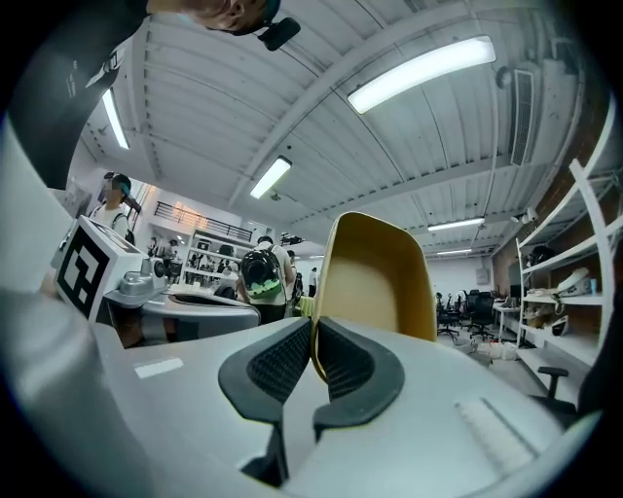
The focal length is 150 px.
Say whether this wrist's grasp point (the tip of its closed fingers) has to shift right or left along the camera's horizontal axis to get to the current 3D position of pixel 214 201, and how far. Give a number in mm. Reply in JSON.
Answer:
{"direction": "left", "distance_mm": 2573}

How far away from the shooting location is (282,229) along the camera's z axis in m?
4.540

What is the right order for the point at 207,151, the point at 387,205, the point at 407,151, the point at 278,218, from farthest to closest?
the point at 278,218 → the point at 387,205 → the point at 207,151 → the point at 407,151

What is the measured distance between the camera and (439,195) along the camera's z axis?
2.211m

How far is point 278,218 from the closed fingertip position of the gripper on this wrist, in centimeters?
458.0

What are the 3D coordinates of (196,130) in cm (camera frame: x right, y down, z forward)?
(-170.0, -169.3, 147.0)

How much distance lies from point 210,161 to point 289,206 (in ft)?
6.655

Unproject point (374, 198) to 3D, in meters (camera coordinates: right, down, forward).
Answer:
(1.142, -0.879, 2.531)

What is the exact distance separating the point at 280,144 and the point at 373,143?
125.5 cm

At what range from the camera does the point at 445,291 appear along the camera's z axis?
417.2 centimetres

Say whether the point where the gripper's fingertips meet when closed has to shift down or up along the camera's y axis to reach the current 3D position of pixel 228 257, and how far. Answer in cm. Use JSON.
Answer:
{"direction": "down", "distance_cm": 19.8}

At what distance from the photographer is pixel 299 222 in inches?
171.71

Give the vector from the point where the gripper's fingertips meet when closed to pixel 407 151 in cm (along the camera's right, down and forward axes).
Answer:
(128.0, -133.2, 146.0)

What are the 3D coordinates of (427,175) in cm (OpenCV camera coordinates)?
(179.3, -110.3, 180.9)

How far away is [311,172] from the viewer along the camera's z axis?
2.347 meters

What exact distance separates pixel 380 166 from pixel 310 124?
118.7 cm

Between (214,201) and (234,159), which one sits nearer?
(234,159)

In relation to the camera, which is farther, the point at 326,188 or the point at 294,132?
the point at 326,188

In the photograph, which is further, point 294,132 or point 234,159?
point 234,159

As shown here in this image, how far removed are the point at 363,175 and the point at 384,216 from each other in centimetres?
157.0

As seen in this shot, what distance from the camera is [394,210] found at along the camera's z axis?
3068 millimetres

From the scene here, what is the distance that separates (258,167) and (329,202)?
166.6 centimetres

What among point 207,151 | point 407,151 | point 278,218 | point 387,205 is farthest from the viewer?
point 278,218

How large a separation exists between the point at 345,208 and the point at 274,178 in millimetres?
1643

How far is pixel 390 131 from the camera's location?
4.491 feet

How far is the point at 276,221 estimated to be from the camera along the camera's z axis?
14.598 ft

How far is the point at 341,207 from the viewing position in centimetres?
313.4
